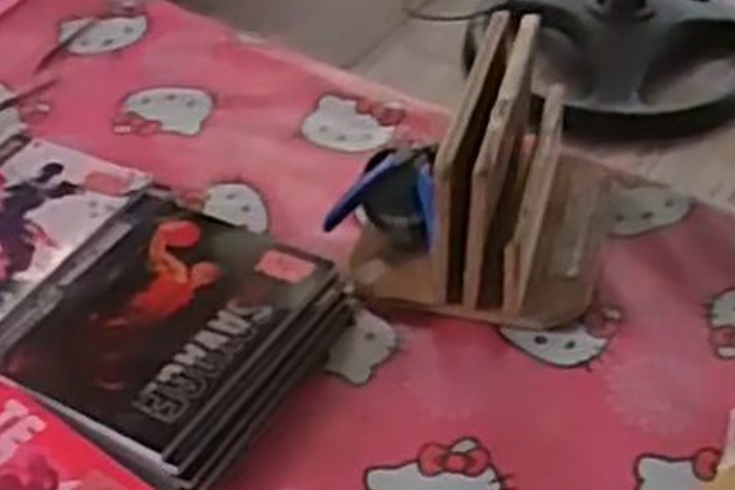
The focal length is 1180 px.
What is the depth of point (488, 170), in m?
0.748
